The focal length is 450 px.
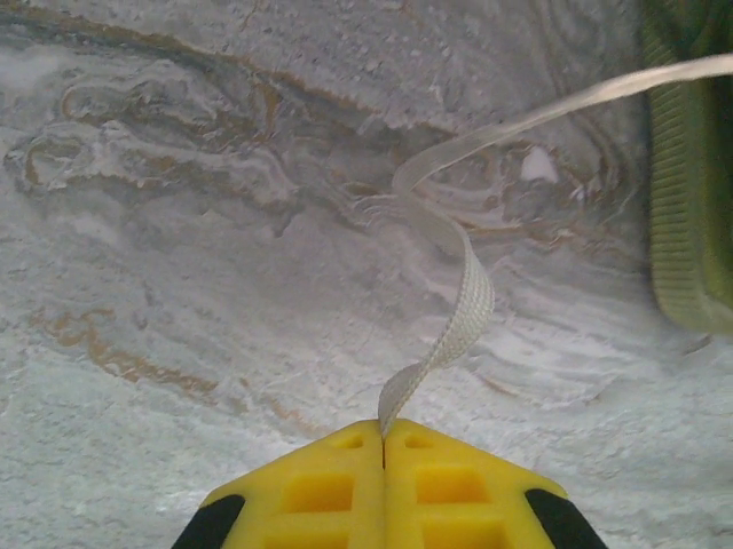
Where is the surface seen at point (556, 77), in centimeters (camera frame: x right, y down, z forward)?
(9.4, -10.2, 22.9)

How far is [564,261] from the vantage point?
23.2cm

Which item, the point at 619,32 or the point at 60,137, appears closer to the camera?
the point at 60,137

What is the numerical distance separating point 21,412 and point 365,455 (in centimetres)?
15.7

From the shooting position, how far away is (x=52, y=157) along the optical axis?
0.540 ft

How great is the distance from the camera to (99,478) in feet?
0.562

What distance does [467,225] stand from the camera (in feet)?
0.707

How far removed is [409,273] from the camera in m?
0.207

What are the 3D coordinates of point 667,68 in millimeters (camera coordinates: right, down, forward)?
(147, -104, 222)

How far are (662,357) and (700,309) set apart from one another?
45 millimetres

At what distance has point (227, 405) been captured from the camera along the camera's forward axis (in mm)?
185

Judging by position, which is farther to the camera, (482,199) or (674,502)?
(674,502)

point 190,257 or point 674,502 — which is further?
point 674,502

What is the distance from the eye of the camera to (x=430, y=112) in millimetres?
209

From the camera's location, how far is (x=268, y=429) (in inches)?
7.48

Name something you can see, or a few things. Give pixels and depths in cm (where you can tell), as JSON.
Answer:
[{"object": "shoe", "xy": [687, 172], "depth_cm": 21.4}, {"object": "flat lace", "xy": [464, 309]}]

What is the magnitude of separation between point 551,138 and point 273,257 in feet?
0.500

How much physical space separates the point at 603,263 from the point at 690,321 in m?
0.053
